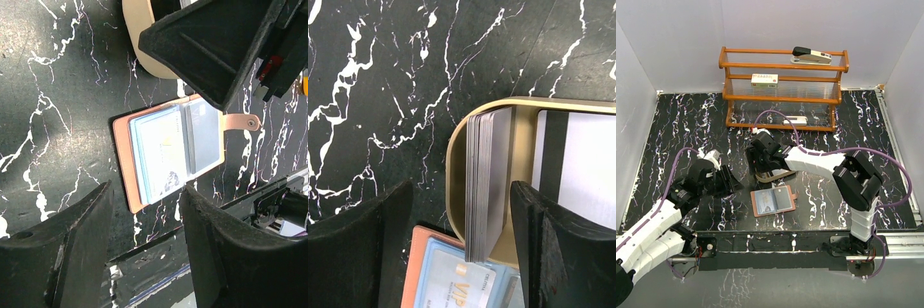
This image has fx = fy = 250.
Does the card holder at (x=413, y=269) sit on the left-hand side of the gripper in this picture?
a: No
b: Yes
b
Exercise: find the lateral displacement from the fingertips to the pale blue card at (x=455, y=282). (in cm)
Left 0.9 cm.
